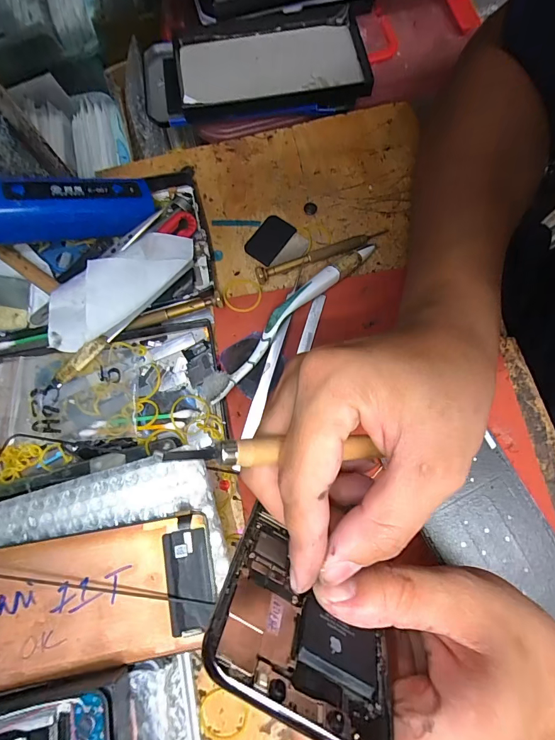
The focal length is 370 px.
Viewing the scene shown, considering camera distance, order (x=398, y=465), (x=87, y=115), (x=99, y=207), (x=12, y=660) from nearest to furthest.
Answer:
1. (x=398, y=465)
2. (x=12, y=660)
3. (x=99, y=207)
4. (x=87, y=115)

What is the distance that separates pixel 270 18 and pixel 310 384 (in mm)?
380

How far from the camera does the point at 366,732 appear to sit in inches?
4.99

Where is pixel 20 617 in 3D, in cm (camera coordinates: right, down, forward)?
(-13.8, 13.2, 20.7)

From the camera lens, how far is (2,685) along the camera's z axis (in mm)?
203

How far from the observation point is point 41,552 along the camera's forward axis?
0.209 m

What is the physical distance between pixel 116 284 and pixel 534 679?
294mm

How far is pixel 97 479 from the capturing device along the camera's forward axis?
8.60 inches

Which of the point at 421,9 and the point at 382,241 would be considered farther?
the point at 421,9

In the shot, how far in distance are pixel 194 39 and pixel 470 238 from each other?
33.1cm

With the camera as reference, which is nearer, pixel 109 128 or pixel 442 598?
pixel 442 598

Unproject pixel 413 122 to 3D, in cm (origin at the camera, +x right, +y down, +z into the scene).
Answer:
(11.5, -21.2, 30.2)

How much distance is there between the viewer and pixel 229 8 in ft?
1.050

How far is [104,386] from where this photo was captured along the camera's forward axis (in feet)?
0.874

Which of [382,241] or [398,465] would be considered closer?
[398,465]

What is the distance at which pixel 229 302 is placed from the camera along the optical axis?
0.277 meters

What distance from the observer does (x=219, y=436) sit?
26.0cm

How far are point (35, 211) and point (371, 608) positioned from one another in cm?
28.4

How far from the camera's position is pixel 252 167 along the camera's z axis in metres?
0.303

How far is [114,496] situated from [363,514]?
0.484 feet

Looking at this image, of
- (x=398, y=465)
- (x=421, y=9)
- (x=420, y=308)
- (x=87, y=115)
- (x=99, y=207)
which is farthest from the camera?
(x=87, y=115)

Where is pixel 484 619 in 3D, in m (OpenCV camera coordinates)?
(0.084, 0.100, 0.151)

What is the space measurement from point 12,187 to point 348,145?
0.250m
